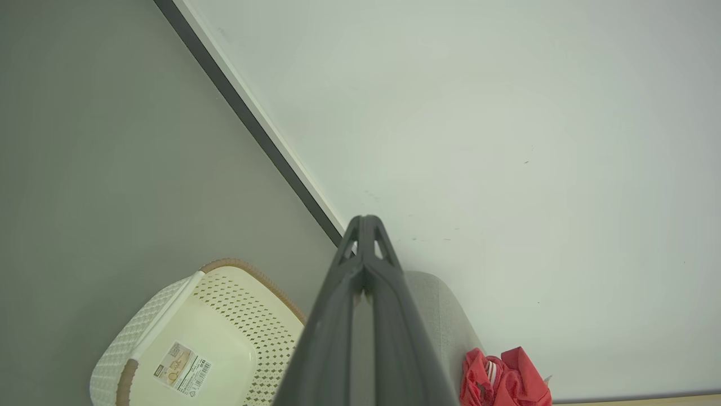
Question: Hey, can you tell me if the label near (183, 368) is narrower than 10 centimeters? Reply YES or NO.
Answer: YES

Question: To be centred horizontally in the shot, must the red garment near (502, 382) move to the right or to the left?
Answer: left

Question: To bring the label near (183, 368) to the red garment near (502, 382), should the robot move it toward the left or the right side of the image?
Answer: right

